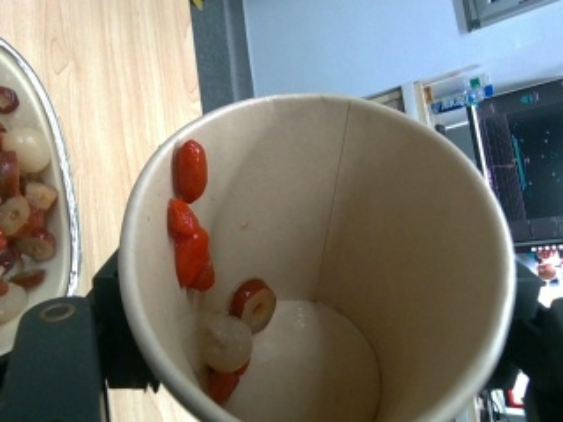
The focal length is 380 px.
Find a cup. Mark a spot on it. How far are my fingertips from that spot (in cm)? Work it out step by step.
Where the fingertips would meet: at (294, 233), depth ≈ 11.2 cm
Cup: at (386, 218), depth ≈ 11.0 cm
Forward = object depth - fingertip depth = 11.0 - 11.2 = -0.2 cm
Right of the fingertips ≈ 2.6 cm
Down from the fingertips ≈ -0.4 cm
Straight-line distance = sqrt(forward^2 + right^2 + down^2) = sqrt((-0.2)^2 + 2.6^2 + (-0.4)^2) = 2.6 cm
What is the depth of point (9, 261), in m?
0.15
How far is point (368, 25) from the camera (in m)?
1.38
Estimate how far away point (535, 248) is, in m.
1.46
